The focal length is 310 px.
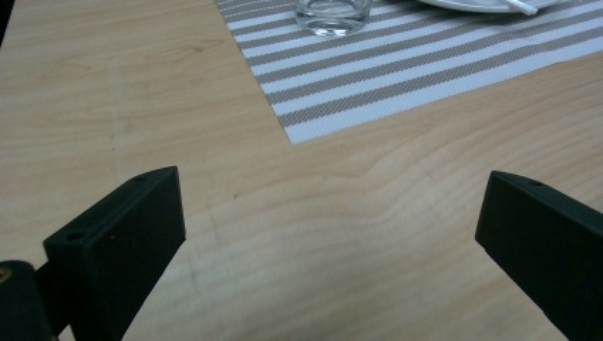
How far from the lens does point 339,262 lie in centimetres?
14.1

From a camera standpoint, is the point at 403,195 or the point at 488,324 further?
the point at 403,195

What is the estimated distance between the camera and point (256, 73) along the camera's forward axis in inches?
8.81

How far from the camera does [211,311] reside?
128mm

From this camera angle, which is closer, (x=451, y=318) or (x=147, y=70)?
(x=451, y=318)

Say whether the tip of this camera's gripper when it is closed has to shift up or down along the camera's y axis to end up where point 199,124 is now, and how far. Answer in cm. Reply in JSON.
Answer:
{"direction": "up", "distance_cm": 3.7}

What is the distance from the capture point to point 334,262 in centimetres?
14.1

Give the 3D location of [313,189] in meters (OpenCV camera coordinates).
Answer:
(0.006, 0.010, 0.164)

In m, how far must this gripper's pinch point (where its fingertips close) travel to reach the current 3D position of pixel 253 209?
0.06

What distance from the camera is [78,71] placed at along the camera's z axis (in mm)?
226

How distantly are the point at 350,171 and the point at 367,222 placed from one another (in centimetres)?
3.2

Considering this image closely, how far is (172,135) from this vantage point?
0.616 feet

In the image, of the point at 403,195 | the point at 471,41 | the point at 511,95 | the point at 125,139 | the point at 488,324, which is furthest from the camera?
the point at 471,41

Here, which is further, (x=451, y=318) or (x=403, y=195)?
(x=403, y=195)

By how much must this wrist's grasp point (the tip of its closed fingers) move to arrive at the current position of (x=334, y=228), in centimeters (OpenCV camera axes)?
(0.7, 2.1, 3.8)

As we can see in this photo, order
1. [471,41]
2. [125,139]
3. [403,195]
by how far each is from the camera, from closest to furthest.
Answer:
1. [403,195]
2. [125,139]
3. [471,41]

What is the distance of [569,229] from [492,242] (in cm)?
2.5

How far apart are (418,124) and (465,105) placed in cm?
3.9

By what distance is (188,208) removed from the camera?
0.16m

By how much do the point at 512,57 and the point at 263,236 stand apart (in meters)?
0.23

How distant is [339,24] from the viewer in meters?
0.26

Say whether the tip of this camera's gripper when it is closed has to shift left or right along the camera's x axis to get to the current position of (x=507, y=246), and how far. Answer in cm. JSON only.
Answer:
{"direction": "right", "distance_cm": 4.6}

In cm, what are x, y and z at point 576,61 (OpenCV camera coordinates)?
(20.9, -8.3, 23.3)

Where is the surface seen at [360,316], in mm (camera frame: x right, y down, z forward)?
(24, 60, 127)

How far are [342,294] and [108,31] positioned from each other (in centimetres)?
27.8

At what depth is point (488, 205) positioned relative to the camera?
9.0cm

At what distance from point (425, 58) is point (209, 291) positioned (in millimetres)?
218
